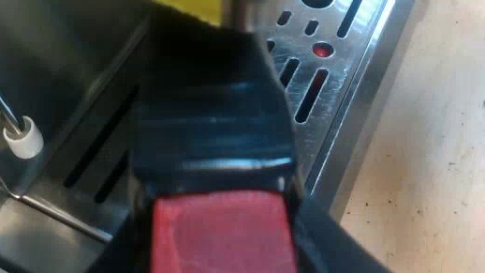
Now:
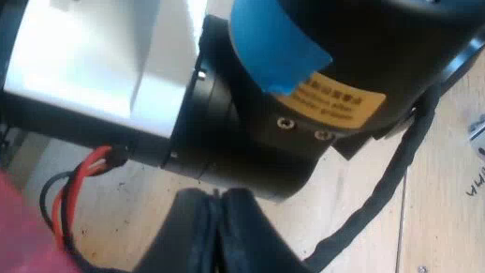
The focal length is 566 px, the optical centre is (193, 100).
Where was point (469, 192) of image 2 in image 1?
out of view
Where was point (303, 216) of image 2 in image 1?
out of view
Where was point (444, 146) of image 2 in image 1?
out of view
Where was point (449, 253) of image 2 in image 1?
out of view
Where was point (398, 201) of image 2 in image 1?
out of view
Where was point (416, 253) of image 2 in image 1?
out of view
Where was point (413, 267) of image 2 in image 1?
out of view
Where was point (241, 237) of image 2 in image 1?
on the gripper
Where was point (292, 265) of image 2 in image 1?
on the gripper
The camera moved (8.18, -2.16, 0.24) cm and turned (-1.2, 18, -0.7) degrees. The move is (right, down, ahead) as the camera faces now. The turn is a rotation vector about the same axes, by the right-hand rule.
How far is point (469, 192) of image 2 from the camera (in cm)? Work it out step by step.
Match in image 1: out of view, so can't triangulate
Estimated depth ≈ 41.6 cm
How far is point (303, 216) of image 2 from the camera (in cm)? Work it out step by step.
Match in image 1: out of view, so can't triangulate
Estimated depth ≈ 36.8 cm
